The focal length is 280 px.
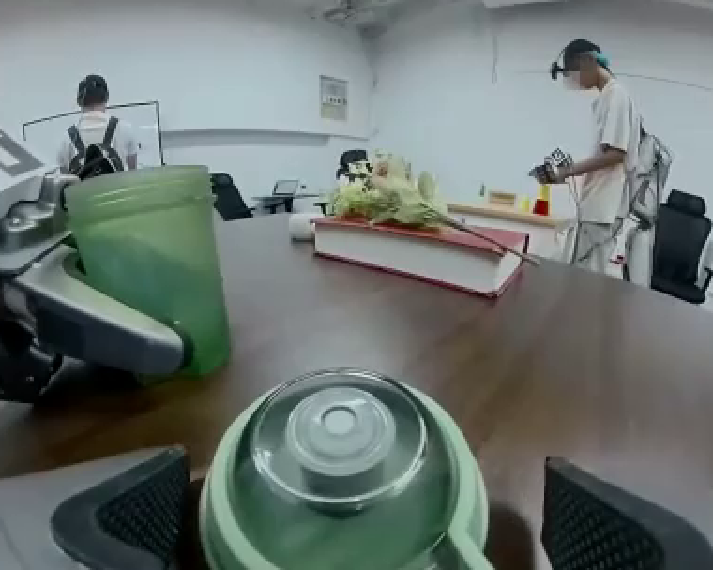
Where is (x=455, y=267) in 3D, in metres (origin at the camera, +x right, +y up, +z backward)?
(0.105, 0.020, -0.294)

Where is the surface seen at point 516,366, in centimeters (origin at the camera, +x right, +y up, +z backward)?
(10.4, -5.1, -16.3)

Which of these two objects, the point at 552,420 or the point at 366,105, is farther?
the point at 366,105

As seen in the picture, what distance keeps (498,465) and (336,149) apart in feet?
13.970

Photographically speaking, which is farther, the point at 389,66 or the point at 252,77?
the point at 389,66

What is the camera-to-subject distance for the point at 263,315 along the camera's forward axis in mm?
234

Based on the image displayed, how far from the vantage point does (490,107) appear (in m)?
2.775

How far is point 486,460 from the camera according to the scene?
101 mm

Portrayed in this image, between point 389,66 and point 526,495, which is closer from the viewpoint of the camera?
point 526,495

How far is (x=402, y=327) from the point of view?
21.6 centimetres

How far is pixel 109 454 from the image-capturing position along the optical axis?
0.094 meters

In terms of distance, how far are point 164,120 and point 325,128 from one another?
1974mm

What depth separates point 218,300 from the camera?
0.168 meters

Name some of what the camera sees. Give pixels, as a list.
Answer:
- lid (342, 501)

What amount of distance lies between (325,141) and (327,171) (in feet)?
1.330

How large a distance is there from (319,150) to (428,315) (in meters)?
3.954

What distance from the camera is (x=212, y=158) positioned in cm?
285.3

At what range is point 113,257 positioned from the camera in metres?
0.118
